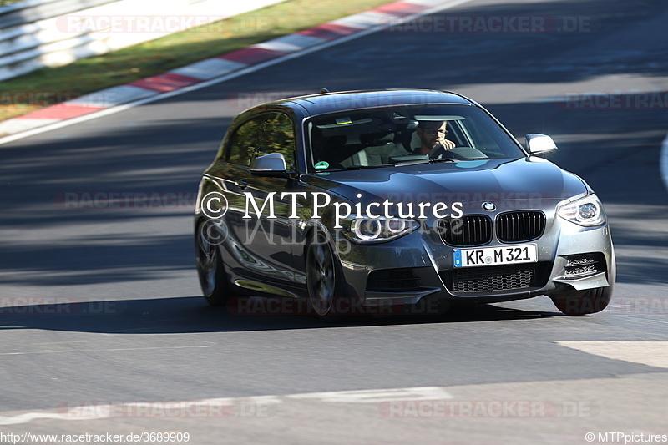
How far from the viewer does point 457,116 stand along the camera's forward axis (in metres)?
19.7

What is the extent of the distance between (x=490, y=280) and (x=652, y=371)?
329cm

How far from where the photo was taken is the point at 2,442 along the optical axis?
11477 millimetres

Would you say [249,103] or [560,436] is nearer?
[560,436]

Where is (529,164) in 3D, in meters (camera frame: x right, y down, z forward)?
(1.35, -0.40, 18.20)

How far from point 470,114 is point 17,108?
79.3 feet

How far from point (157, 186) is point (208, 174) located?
11030mm

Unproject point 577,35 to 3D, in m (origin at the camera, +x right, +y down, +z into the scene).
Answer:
(4.76, -3.65, 51.75)

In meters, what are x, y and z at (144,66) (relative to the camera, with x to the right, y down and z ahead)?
(-3.46, -2.85, 48.41)

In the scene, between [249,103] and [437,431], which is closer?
[437,431]

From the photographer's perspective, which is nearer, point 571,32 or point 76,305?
point 76,305

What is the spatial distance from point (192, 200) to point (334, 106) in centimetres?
1216

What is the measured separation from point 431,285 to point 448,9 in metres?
41.4

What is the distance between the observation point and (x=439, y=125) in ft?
63.2

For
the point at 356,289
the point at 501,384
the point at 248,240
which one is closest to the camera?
the point at 501,384

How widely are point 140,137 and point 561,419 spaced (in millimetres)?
27491

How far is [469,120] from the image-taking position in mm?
19750

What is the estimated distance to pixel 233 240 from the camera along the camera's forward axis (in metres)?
20.7

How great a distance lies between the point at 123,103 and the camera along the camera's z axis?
4344cm

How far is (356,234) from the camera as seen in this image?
16.7 meters

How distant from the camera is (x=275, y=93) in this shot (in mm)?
42219

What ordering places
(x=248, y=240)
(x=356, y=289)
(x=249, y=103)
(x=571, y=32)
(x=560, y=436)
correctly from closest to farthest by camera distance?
(x=560, y=436), (x=356, y=289), (x=248, y=240), (x=249, y=103), (x=571, y=32)

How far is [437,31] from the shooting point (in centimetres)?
5337
